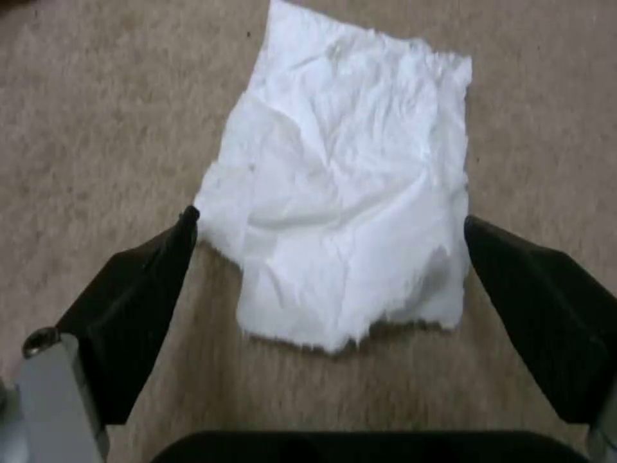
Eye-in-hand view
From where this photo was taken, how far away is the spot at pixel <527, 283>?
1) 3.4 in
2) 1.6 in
1) 3.4 in
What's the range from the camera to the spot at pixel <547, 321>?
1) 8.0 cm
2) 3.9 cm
1) 8.0 cm
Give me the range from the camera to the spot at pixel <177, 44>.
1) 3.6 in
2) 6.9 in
2) 6.9 in
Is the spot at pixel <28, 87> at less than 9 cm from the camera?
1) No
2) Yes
1) No
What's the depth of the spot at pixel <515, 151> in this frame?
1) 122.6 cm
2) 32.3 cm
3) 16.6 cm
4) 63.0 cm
3) 16.6 cm
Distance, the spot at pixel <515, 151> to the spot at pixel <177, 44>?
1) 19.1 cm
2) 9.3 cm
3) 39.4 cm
1) 19.1 cm
